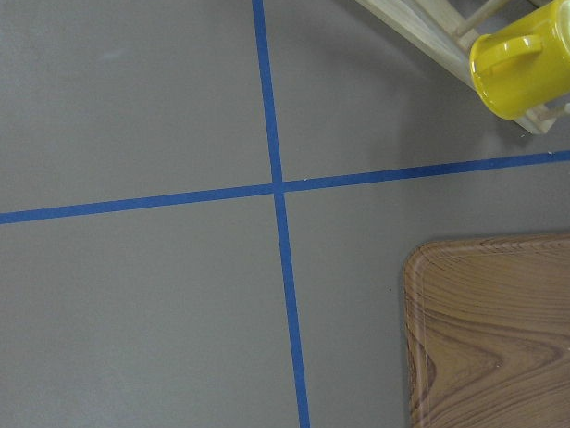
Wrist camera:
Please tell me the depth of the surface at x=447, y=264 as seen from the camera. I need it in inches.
~15.8in
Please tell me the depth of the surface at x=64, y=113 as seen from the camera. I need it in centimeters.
~40.5cm
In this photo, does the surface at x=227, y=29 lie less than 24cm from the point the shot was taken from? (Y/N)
N
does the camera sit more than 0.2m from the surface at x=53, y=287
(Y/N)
Y
